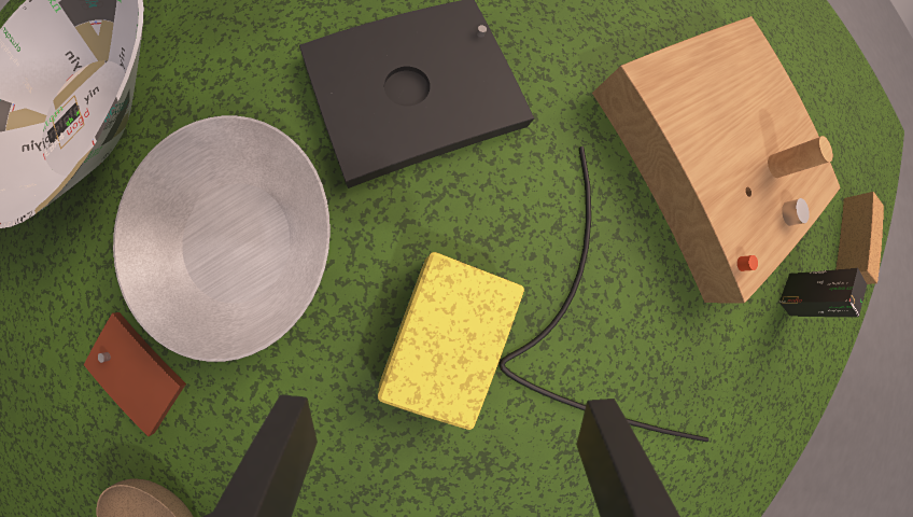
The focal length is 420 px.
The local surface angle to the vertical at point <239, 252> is 90°.
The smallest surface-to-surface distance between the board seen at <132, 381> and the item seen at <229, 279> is 1.8 inches.
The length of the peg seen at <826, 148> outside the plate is 2.2 inches.
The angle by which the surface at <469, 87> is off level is 0°.
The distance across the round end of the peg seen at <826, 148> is 0.8 inches.
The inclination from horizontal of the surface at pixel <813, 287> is 90°.
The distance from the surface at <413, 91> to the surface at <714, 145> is 8.8 inches.
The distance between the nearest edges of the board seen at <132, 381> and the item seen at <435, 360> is 5.4 inches.
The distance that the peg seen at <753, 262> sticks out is 0.5 inches.
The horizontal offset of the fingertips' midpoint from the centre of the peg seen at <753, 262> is 9.4 inches.
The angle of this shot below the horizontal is 80°.
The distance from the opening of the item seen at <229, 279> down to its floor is 1.6 inches.
